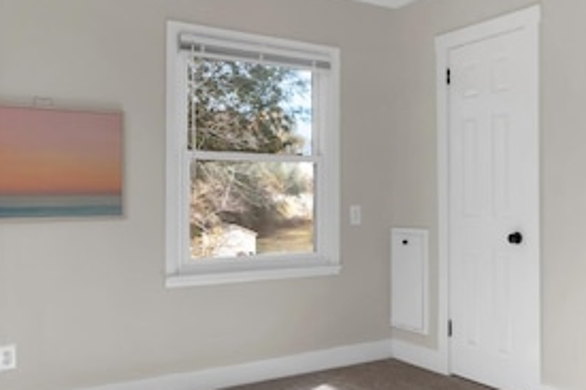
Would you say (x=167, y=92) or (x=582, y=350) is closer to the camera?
(x=582, y=350)

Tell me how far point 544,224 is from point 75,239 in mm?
2416

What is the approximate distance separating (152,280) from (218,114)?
1.03 m

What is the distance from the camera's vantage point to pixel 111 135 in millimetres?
3472

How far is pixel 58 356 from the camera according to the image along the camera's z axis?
337cm

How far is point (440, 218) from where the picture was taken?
401 cm

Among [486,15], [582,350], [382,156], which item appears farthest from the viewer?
[382,156]

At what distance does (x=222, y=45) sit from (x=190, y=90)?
318mm

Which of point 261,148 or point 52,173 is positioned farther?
point 261,148

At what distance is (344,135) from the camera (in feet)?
13.9

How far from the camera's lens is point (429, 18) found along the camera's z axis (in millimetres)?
4111

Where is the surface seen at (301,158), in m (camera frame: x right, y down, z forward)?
(0.07, -0.23, 4.11)

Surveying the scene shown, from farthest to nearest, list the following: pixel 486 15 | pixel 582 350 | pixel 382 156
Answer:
pixel 382 156 → pixel 486 15 → pixel 582 350

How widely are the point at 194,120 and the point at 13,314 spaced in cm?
137

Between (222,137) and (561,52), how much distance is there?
6.38ft

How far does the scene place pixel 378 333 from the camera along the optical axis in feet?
14.3

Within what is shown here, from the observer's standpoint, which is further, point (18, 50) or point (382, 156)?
point (382, 156)

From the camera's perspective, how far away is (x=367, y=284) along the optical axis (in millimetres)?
4326

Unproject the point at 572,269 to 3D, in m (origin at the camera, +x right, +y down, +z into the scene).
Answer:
(1.41, 0.38, 3.13)

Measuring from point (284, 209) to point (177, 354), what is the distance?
1.07 m

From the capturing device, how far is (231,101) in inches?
154

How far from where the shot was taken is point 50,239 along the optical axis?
132 inches

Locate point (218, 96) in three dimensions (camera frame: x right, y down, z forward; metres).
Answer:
(-0.42, -0.57, 3.88)
